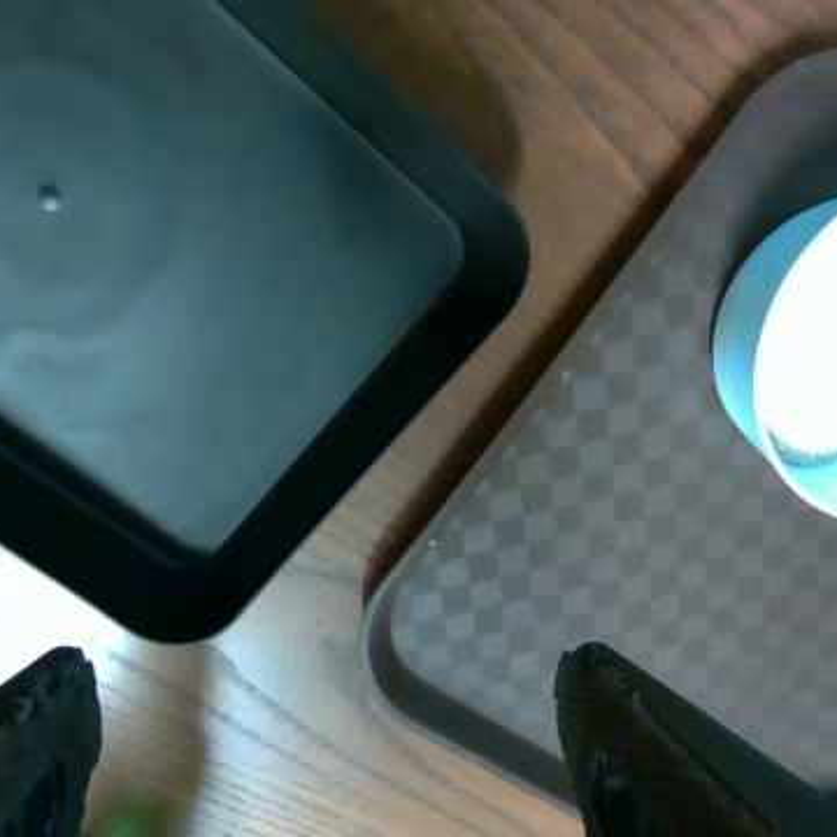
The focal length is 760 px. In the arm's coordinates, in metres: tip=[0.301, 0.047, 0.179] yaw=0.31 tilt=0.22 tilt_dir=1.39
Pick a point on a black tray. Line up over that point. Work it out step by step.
Black tray: pixel (168, 577)
Going straight down, the gripper lands at: (265, 380)
Offset right in the image ≈ -0.039 m
Offset up in the image ≈ -0.077 m
Image right, in the arm's axes = (cos(yaw), sin(yaw)) = (cos(0.31), sin(0.31)) = (0.952, 0.305)
Image up, in the arm's axes = (-sin(yaw), cos(yaw)) = (-0.305, 0.952)
Move = offset right × image right + offset up × image up = -0.039 × (0.952, 0.305) + (-0.077) × (-0.305, 0.952) = (-0.014, -0.085) m
Goal = tip + move = (0.301, 0.047) + (-0.014, -0.085) = (0.287, -0.038) m
Length of the move = √((-0.014)² + (-0.085)²) = 0.086 m
Lined up to begin with (within 0.02 m)? 0.086 ≥ 0.02, so no
